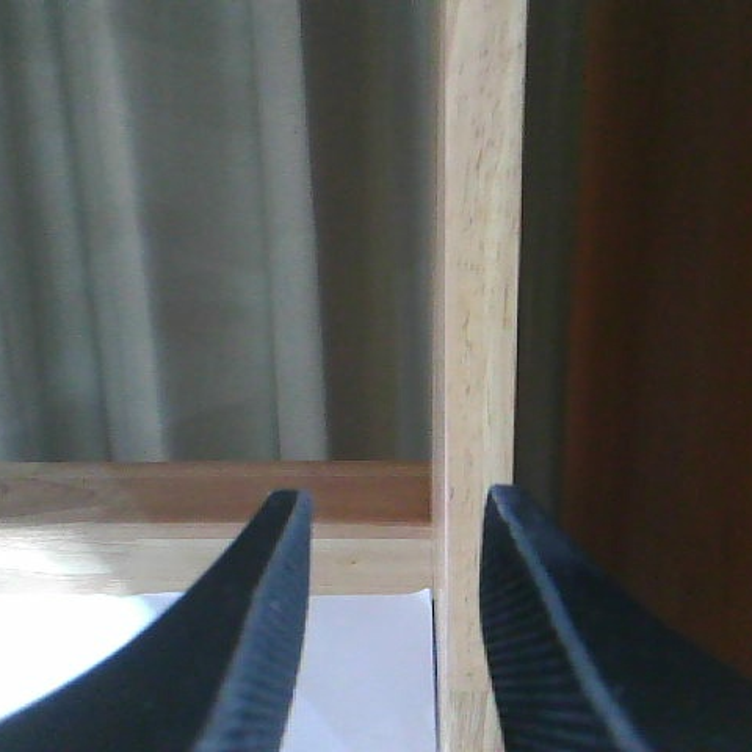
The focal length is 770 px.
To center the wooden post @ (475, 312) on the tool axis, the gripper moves 1.7 centimeters right and 2.3 centimeters up.
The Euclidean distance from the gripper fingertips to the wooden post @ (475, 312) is 5.3 centimeters.
